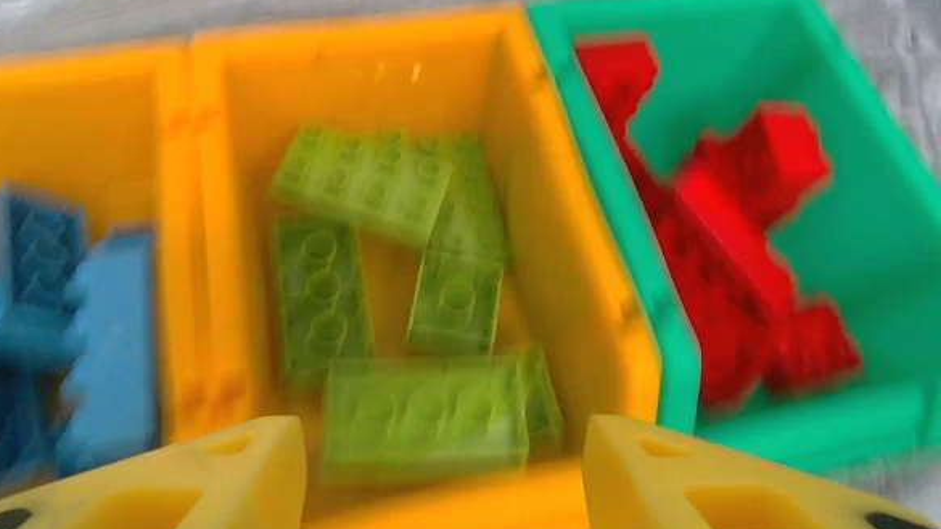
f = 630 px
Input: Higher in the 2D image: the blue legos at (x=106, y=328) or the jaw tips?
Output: the blue legos at (x=106, y=328)
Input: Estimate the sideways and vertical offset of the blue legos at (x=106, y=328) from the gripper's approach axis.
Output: 10.0 cm to the left, 4.0 cm down
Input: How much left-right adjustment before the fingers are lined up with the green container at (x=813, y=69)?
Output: 14.6 cm to the right
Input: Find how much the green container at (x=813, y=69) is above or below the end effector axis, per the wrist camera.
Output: 1.7 cm up
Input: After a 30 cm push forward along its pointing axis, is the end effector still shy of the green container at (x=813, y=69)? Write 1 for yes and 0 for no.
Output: 0
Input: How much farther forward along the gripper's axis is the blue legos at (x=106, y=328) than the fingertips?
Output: 8.4 cm
